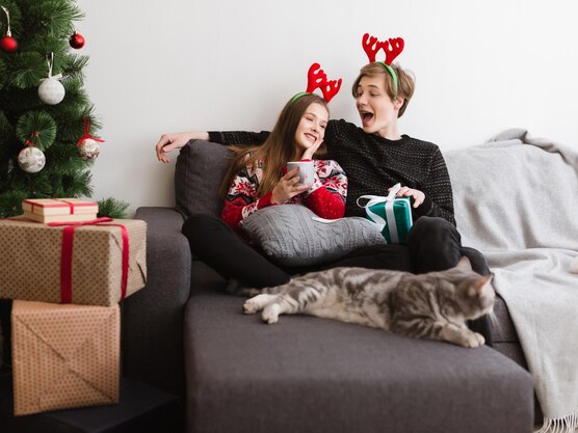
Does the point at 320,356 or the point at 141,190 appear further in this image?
the point at 141,190

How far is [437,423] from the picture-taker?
1.19 metres

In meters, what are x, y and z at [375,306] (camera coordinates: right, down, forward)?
(0.23, 0.24, 1.51)

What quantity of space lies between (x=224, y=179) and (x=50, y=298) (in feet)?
3.07

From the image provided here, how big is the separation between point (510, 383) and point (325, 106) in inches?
53.4

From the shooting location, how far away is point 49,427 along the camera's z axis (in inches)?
52.7

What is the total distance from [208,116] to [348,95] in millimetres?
643

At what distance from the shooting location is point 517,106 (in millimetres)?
2722

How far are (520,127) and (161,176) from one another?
1720 mm

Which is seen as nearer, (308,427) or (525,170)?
(308,427)

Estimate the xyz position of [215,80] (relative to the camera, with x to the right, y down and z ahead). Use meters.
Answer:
(-0.31, -0.59, 2.43)

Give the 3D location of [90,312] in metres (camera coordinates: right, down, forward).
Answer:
(-0.50, 0.24, 1.42)

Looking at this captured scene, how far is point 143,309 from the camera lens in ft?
5.50

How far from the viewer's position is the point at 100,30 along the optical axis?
2303mm

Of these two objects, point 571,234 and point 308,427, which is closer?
point 308,427

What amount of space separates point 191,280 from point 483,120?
1657 millimetres

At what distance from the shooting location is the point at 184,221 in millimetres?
2020

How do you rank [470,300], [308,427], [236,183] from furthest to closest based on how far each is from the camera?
[236,183]
[470,300]
[308,427]

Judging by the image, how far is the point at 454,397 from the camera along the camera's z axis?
3.91 ft

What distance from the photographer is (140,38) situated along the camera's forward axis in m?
2.34

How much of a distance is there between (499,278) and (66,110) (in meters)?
1.53

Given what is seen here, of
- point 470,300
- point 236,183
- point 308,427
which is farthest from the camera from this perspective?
point 236,183

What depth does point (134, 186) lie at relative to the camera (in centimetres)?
242
